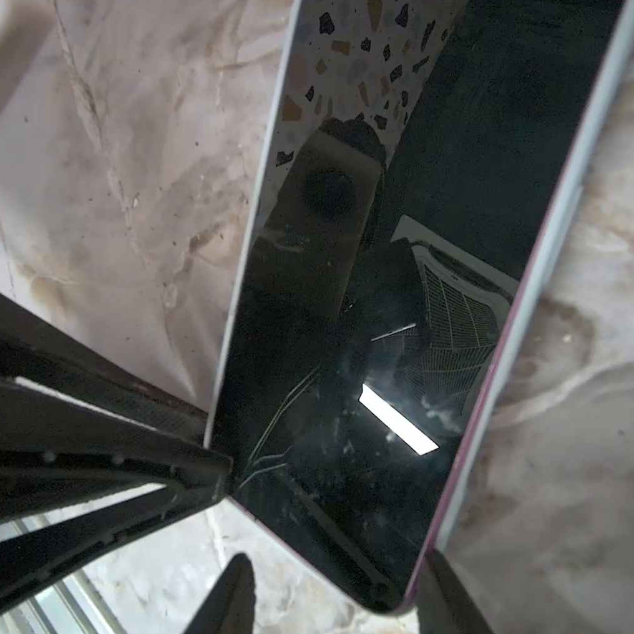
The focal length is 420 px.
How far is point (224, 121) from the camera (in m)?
0.128
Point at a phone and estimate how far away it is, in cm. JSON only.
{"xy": [455, 68], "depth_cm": 8.7}
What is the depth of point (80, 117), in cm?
16.3
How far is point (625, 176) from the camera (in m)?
0.080
